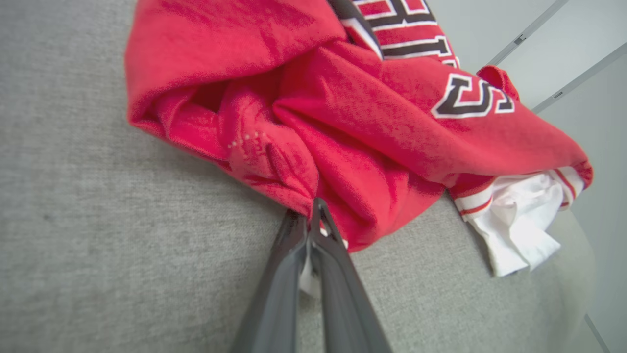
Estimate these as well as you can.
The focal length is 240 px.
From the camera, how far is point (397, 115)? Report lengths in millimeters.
Somewhere near 103mm.
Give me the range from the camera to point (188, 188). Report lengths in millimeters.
I'd estimate 96mm.
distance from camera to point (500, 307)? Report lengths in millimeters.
About 158mm from the camera.
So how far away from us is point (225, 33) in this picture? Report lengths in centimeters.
Roughly 7.9cm from the viewpoint.
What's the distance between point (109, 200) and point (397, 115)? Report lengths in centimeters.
Roughly 11.4cm.
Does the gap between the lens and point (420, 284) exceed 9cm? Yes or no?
yes
